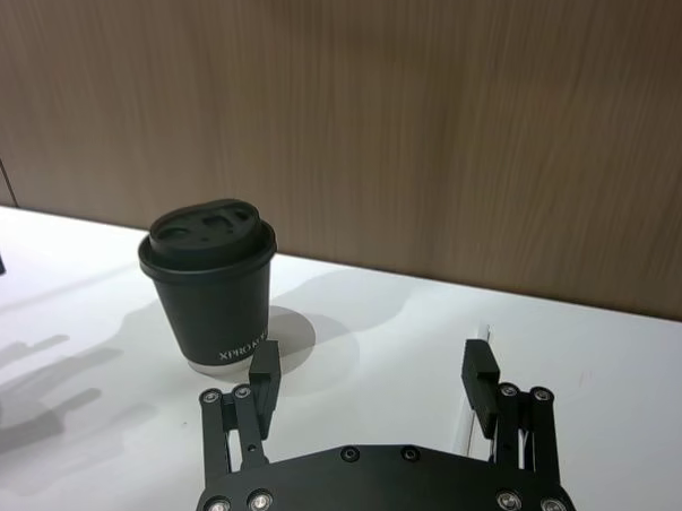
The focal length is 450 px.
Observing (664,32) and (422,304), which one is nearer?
(664,32)

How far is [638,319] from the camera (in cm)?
37.8

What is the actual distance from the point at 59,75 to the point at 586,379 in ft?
1.903

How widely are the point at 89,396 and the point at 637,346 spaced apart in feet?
1.344

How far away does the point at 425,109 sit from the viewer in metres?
0.362

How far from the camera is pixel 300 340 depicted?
0.357m

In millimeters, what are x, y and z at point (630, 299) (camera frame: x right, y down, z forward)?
(248, 37, 378)

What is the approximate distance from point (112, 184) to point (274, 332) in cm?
30.4

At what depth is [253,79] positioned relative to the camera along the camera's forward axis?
40.5 cm

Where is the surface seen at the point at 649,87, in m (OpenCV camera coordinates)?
(0.212, -0.115, 0.304)

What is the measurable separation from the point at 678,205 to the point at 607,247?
56 mm

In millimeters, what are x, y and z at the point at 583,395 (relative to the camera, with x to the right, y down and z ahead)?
(168, 97, 306)

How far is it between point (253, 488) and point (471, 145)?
32.2 centimetres

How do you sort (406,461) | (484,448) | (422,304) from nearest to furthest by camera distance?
(406,461)
(484,448)
(422,304)

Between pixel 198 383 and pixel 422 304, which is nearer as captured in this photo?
pixel 198 383

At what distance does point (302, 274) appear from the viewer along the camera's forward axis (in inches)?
17.72

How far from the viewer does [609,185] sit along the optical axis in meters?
0.342

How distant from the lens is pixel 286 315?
387 mm

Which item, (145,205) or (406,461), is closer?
(406,461)

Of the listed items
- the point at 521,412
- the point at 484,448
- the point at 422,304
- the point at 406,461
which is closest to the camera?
the point at 406,461

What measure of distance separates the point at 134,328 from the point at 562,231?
36.6cm

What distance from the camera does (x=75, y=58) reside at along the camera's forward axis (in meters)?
0.460

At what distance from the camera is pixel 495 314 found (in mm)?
389
